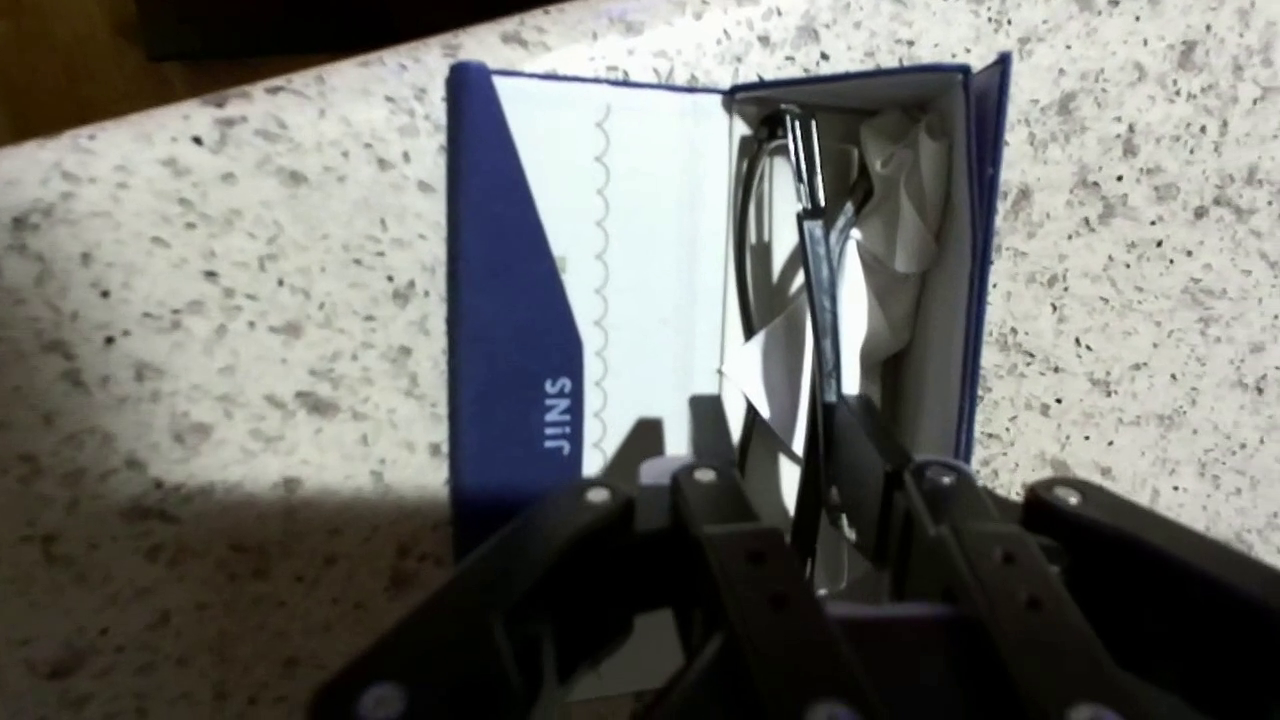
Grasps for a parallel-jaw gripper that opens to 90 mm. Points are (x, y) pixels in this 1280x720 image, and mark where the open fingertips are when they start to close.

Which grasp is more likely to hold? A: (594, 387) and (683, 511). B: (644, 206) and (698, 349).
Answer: A

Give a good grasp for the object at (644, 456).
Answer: [[623, 407], [653, 500]]

